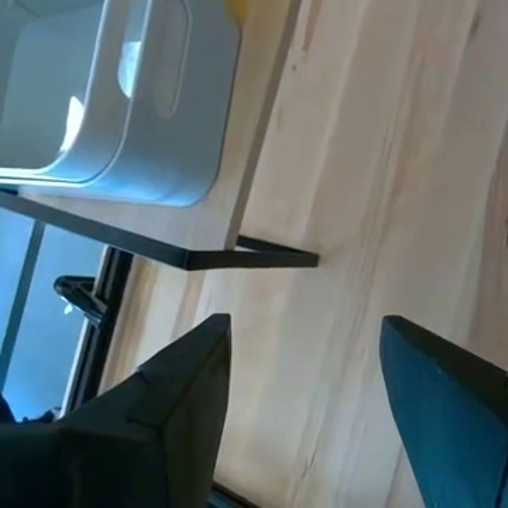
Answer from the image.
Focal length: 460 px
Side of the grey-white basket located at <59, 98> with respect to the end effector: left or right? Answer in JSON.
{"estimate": "left"}

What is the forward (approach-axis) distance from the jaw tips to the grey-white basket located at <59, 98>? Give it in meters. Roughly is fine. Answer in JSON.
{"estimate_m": 0.24}

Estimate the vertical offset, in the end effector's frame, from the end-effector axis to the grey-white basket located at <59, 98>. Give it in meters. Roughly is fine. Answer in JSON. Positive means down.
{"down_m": -0.05}

